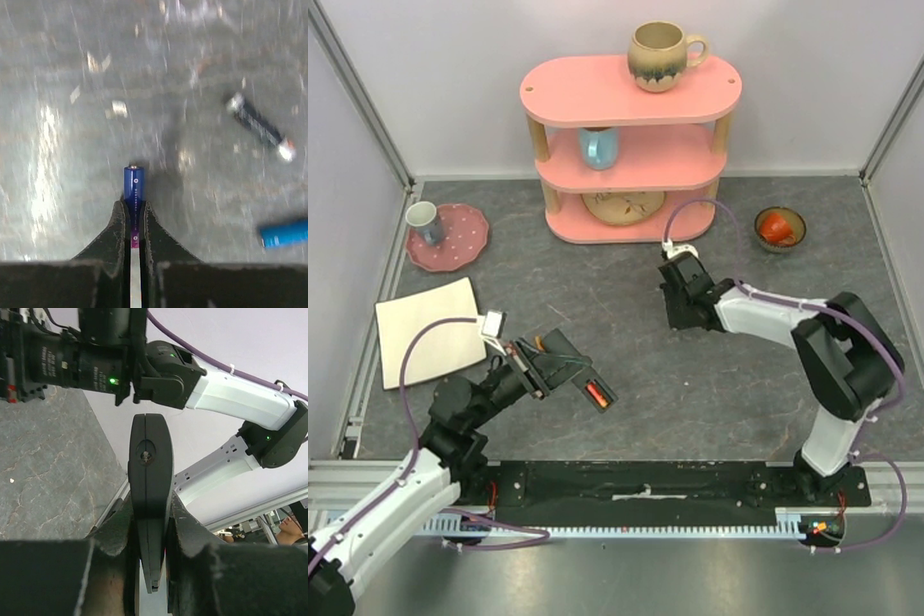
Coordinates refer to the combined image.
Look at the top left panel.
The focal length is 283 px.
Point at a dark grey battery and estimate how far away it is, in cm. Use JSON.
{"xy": [259, 129], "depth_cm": 13.6}
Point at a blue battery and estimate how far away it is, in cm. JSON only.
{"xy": [301, 231], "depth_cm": 14.8}
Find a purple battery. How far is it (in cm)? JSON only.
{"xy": [134, 186], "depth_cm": 14.1}
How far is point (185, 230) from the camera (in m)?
0.158
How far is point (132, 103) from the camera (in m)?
0.142
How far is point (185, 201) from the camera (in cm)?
15.4
